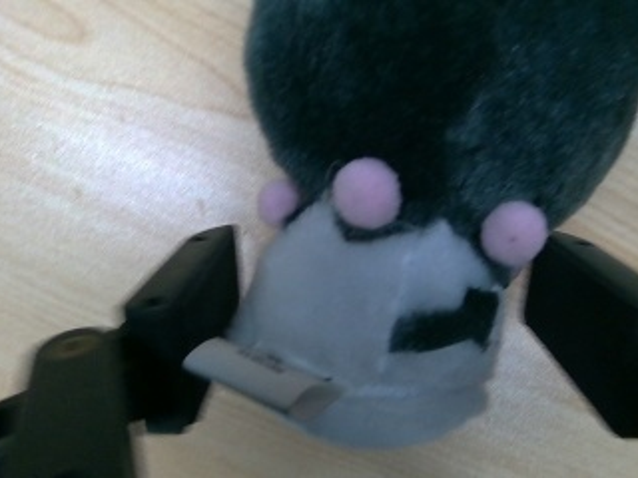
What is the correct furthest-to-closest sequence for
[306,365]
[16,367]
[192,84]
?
[16,367] > [192,84] > [306,365]

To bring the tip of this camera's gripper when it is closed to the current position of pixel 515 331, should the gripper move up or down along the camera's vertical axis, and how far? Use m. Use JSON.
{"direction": "down", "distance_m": 0.020}

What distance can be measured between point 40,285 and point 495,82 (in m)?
0.133

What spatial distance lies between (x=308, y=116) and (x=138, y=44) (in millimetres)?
67

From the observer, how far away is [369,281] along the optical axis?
0.068 m

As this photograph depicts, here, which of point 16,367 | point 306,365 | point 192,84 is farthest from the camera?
point 16,367

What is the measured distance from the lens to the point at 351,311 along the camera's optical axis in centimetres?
6.8

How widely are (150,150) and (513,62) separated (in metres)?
0.093

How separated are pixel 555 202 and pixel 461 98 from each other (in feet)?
0.072

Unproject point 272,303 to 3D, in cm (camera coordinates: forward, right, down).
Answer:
(6.4, -0.7, 0.9)

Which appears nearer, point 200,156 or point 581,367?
point 581,367

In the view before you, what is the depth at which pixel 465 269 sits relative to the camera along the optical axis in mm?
69

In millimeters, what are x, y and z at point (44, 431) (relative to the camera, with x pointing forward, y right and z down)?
(48, -29, 21)

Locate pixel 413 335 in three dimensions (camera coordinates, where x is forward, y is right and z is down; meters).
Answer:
(0.068, 0.015, 0.015)

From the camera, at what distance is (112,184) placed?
0.397 ft

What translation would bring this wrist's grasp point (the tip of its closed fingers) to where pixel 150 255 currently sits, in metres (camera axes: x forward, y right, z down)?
(0.013, -0.063, -0.002)

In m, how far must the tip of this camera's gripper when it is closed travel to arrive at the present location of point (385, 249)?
0.044

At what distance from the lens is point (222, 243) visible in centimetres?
8.8

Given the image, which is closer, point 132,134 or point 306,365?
point 306,365

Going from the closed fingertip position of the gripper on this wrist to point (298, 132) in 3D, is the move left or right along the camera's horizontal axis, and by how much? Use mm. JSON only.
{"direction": "left", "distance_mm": 19}

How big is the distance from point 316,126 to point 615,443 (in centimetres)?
13.0

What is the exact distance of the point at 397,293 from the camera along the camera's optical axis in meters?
0.067

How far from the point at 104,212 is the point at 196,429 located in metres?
0.072

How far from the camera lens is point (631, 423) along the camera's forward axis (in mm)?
64

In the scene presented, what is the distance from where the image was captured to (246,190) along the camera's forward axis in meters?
0.117

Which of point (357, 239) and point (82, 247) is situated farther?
point (82, 247)

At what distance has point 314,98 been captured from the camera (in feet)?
0.221
